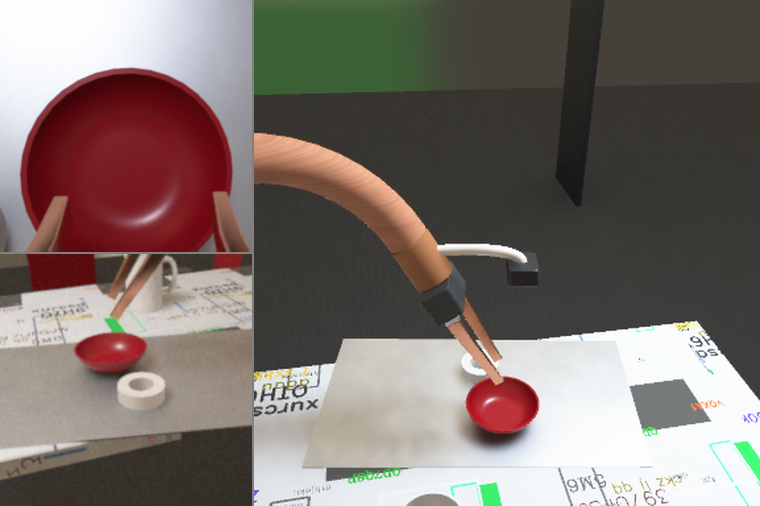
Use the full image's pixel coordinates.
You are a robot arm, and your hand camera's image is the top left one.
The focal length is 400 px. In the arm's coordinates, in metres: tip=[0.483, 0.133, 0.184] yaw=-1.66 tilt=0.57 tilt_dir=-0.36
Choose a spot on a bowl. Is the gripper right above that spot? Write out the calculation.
Bowl: pixel (128, 162)
Spot straight below the gripper: (125, 181)
Gap right in the image ~ 0.002 m
Gap up in the image ~ 0.010 m
Image right, in the arm's axes = (cos(yaw), sin(yaw)) = (cos(-1.66), sin(-1.66)) = (-0.089, -0.996)
Image up, in the arm's axes = (-sin(yaw), cos(yaw)) = (0.996, -0.089)
Move = gap right * image right + gap up * image up = 0.002 * (-0.089, -0.996) + 0.010 * (0.996, -0.089) = (0.010, -0.003) m
Goal = tip + move = (0.483, 0.133) + (0.010, -0.003) = (0.493, 0.130) m
Length of the move = sqrt(0.010**2 + (-0.003)**2) = 0.010 m
Lined up (within 0.02 m)? 0.010 < 0.02, so yes
